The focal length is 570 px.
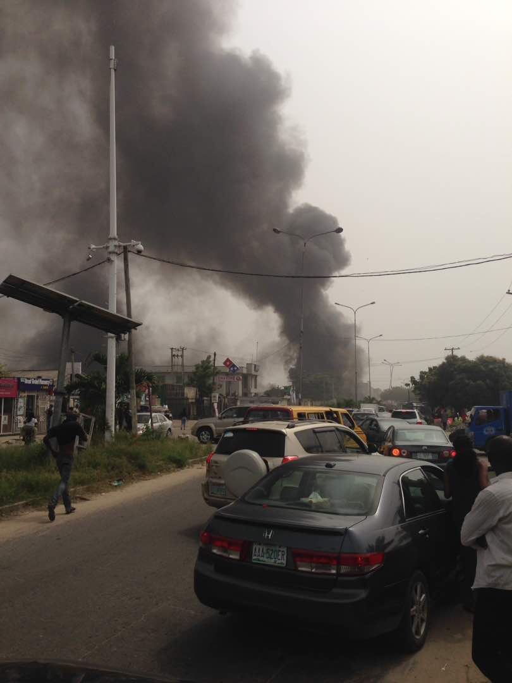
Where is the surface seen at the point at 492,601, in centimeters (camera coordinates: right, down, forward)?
(111, 122, 268)

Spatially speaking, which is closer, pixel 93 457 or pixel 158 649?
pixel 158 649

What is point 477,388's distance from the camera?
54625mm

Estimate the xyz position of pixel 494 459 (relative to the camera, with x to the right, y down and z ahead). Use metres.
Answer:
(1.22, 0.60, 2.91)

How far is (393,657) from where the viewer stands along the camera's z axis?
3.73m

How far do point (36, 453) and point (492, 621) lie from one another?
1079cm

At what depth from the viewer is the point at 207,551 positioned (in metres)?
3.99

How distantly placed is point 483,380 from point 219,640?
5622 centimetres

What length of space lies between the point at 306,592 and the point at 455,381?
56.2 meters

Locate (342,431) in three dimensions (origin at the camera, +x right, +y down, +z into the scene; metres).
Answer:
(1.29, 1.34, 8.48)

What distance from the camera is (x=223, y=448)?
7469 millimetres

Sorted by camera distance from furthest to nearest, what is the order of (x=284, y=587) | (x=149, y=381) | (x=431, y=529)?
(x=149, y=381) → (x=431, y=529) → (x=284, y=587)

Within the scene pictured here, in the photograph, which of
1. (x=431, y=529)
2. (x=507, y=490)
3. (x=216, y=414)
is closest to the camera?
(x=507, y=490)

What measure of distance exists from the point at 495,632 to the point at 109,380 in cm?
1481

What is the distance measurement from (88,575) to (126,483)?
6629mm

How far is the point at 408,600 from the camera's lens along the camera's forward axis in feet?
12.2

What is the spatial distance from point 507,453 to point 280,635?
218cm

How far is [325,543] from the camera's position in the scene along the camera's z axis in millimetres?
3553

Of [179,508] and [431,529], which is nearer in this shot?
[431,529]

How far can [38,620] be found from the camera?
4305mm

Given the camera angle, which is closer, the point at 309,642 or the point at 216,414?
the point at 309,642

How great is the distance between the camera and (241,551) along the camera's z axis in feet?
12.4

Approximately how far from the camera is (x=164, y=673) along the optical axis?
3.43m
